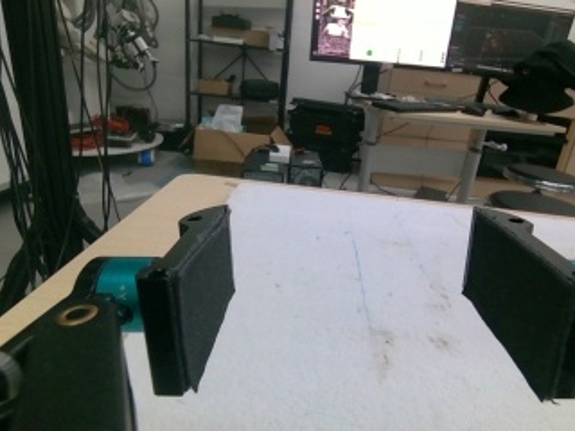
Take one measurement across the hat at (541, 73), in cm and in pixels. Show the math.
Real span ≈ 24.4 cm
Edge pixels: (539, 112), (543, 48)
Apparent span = √((543 - 539)² + (112 - 48)²) = 64 px
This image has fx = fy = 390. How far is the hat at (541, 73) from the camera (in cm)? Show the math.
Distance from the camera = focal length · real span / apparent span = 390 · 24.4 / 64 = 148.7 cm
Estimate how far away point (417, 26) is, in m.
1.62
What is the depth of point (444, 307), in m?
0.26
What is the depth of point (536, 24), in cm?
169.6
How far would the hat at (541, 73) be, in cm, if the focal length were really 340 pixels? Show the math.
Distance from the camera = focal length · real span / apparent span = 340 · 24.4 / 64 = 129.6 cm
